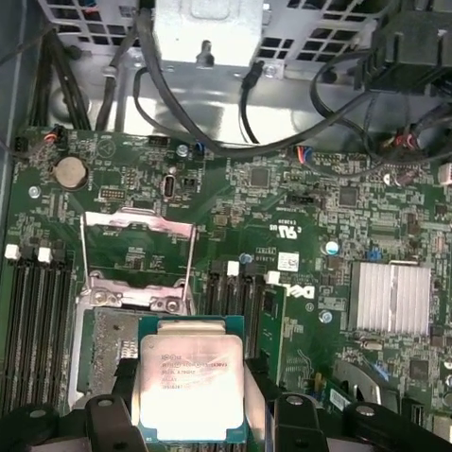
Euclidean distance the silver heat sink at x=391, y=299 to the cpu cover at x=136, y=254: 159 mm
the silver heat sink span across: 46 mm
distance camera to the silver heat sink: 226 mm
